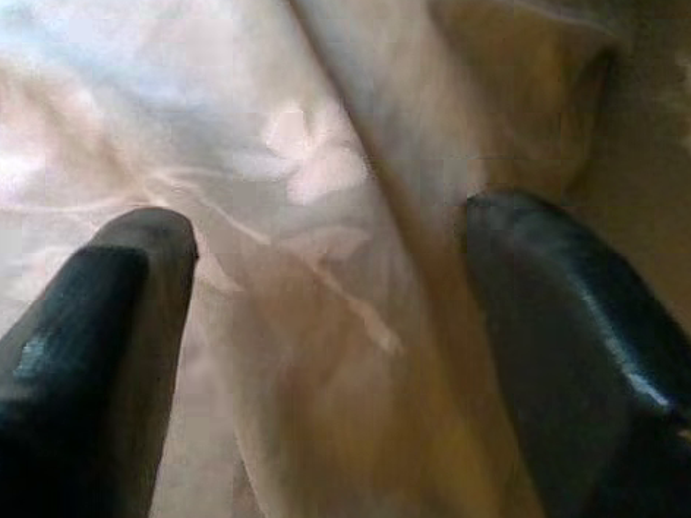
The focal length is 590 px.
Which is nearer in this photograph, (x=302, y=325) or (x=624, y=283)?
(x=624, y=283)

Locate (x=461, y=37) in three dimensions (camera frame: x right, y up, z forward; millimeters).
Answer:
(33, 64, 171)

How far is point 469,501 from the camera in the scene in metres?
0.13

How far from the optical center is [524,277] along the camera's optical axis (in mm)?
78

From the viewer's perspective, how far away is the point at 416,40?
16.8 cm

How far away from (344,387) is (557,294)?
0.06 m

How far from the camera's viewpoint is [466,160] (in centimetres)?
15.6

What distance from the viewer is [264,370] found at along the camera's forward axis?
0.408 ft

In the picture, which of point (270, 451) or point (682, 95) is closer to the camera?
point (270, 451)

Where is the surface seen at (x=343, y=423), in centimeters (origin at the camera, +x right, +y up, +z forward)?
(-0.1, -3.4, 12.2)

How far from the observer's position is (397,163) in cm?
14.7

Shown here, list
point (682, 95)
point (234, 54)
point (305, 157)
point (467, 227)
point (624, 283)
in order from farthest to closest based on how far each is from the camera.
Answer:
point (682, 95) → point (234, 54) → point (305, 157) → point (467, 227) → point (624, 283)

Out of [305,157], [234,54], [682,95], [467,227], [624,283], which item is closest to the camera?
[624,283]

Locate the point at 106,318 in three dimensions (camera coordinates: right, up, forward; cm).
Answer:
(-2.6, -0.6, 6.3)

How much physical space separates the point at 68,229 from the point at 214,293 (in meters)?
0.06

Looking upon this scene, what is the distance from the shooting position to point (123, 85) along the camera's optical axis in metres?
0.18

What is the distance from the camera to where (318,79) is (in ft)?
0.51

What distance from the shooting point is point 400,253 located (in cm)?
12.9

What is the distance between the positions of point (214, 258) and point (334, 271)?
0.03 meters

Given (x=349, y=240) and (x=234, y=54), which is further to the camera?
(x=234, y=54)

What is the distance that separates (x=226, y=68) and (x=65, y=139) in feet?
0.18

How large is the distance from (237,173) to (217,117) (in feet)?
0.07

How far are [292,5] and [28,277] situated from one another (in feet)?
0.36
